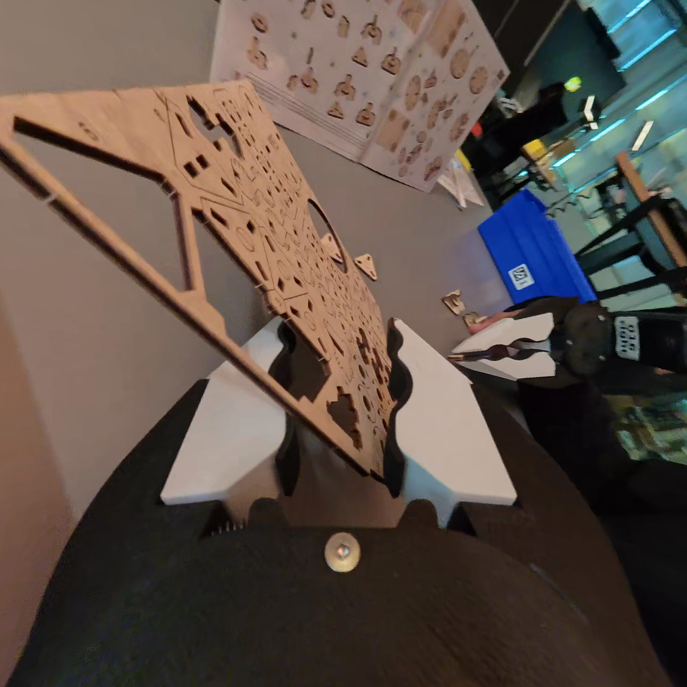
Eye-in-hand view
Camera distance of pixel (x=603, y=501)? 0.365 meters.
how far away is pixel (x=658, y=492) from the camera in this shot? 0.332 meters.
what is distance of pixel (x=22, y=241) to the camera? 0.128 meters.
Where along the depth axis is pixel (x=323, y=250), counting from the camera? 0.156 meters.
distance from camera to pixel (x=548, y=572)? 0.050 meters.
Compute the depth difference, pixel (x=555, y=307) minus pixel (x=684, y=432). -3.464 meters.
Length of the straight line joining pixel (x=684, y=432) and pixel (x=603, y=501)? 5.328 meters.
